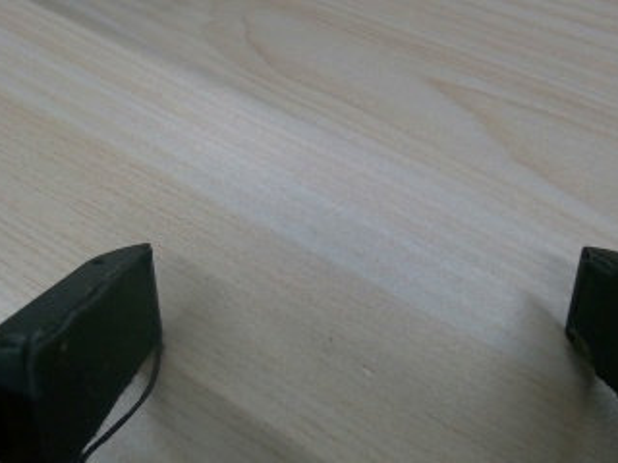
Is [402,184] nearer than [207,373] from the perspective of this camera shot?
No

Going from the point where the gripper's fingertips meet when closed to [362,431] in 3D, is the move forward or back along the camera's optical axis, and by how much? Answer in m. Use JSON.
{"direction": "back", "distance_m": 0.024}

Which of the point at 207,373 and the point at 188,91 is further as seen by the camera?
the point at 188,91

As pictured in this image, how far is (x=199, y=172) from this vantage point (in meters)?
0.118

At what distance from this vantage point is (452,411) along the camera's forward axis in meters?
0.088

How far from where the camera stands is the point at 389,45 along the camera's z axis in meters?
0.139

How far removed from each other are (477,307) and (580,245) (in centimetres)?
3.3

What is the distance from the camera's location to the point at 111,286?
0.224 ft

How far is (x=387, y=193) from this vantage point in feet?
0.371

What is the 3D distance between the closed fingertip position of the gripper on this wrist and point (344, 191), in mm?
18

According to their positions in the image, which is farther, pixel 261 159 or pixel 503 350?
pixel 261 159

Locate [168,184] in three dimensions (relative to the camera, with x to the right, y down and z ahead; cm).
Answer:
(-3.8, -1.3, 11.7)

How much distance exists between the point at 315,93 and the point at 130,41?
68 millimetres

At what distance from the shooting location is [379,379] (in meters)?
0.092

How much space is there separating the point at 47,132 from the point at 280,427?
0.354 ft

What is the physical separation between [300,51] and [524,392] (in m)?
0.118

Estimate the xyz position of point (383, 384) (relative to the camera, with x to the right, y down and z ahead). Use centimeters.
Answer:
(1.6, 3.4, 9.2)

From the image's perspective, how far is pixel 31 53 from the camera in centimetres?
14.2

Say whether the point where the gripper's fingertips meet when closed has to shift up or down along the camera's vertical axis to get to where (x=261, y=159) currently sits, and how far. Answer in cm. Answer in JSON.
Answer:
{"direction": "up", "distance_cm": 2.7}

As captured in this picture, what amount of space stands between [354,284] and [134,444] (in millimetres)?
59

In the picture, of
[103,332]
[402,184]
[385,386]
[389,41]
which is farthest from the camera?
[389,41]

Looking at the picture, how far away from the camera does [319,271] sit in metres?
0.104

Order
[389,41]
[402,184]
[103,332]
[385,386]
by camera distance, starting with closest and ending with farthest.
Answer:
[103,332]
[385,386]
[402,184]
[389,41]

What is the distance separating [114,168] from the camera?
0.393 feet

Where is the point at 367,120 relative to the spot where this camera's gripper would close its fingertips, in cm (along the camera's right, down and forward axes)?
(0.5, -4.0, 1.3)

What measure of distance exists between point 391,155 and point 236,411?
0.077 metres

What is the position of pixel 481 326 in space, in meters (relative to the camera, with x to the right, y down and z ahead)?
(0.040, 0.022, 0.096)
